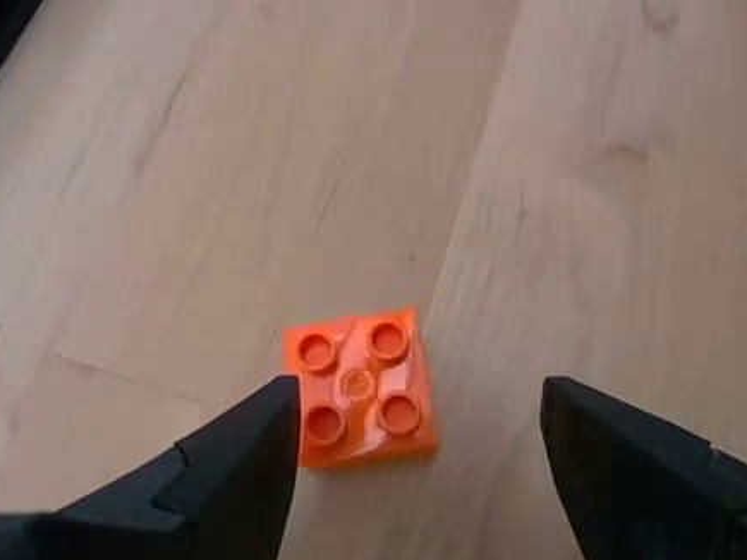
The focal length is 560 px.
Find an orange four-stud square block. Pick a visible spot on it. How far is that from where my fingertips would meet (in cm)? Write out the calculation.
Where the fingertips would meet: pixel (420, 412), depth ~ 11.0 cm
Orange four-stud square block: pixel (354, 358), depth ~ 12.3 cm
Forward = object depth - fingertip depth = 12.3 - 11.0 = 1.3 cm
Right of the fingertips ~ -1.3 cm
Down from the fingertips ~ -0.9 cm
Straight-line distance = sqrt(forward**2 + right**2 + down**2) = sqrt(1.3**2 + (-1.3)**2 + (-0.9)**2) = 2.0 cm
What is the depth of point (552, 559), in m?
0.125
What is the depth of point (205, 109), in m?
0.169
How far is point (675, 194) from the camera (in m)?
0.150
